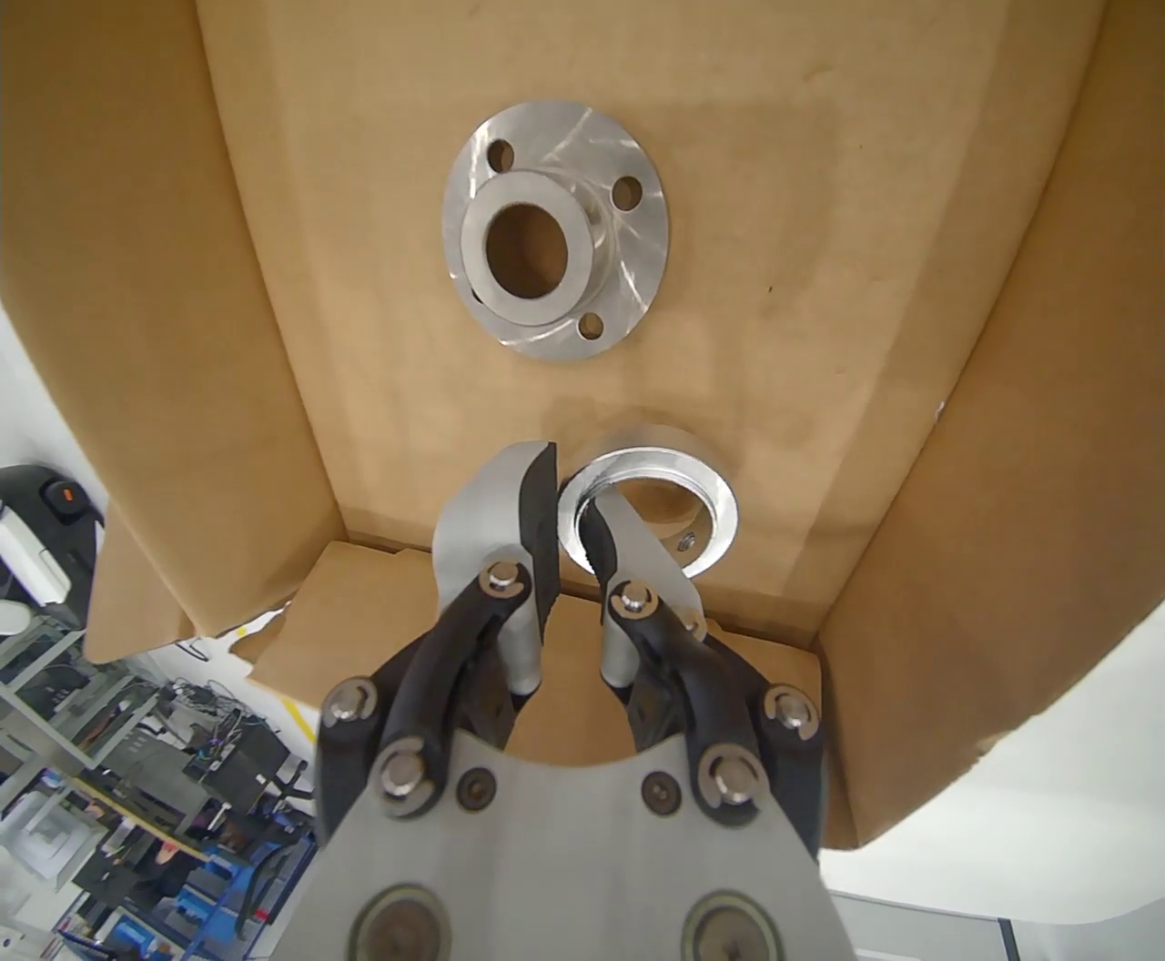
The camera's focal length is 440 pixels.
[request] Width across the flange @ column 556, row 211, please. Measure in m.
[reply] 0.05 metres
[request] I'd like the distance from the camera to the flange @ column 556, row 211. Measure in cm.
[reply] 8 centimetres
